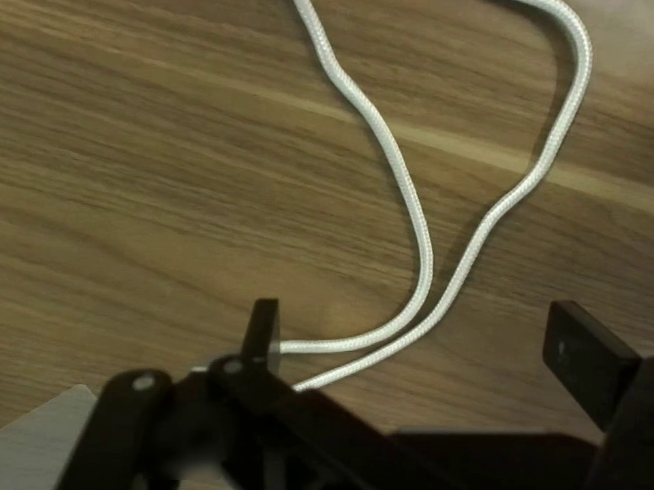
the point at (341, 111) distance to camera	24 cm
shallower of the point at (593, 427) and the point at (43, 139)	The point at (43, 139)
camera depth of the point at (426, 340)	27 cm
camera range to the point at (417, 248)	26 cm
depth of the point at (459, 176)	25 cm
